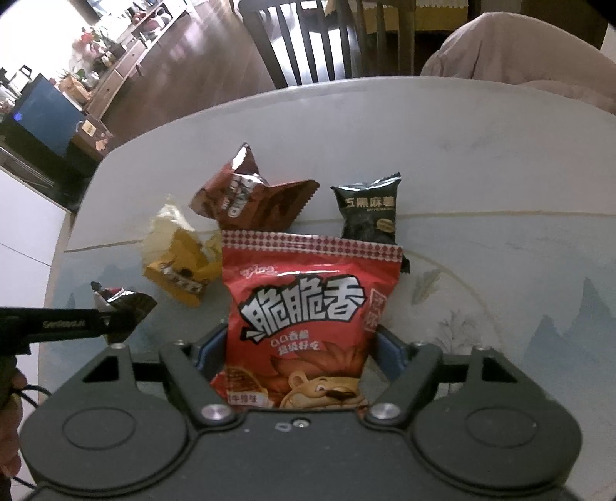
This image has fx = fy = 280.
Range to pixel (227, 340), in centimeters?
About 12.1 cm.
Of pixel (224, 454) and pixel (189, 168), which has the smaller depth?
Pixel (224, 454) is the nearer one.
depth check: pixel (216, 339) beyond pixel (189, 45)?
no
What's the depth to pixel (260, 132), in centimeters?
Pixel (260, 132) sits about 29.0 cm away.
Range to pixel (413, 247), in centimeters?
Somewhere near 21.1 cm.
